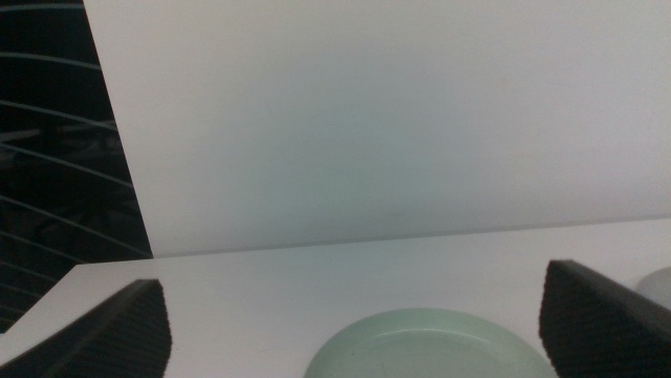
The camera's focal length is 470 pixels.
**Question:** how much do i slide the jaws over and up or down so they're lined up on the mint green bowl at column 411, row 342
**Answer:** right 6.1 cm, then down 20.2 cm

**Question:** Robot, how far forward along the approach axis is the mint green bowl at column 411, row 342 from your fingertips?
**Answer:** 22.9 cm

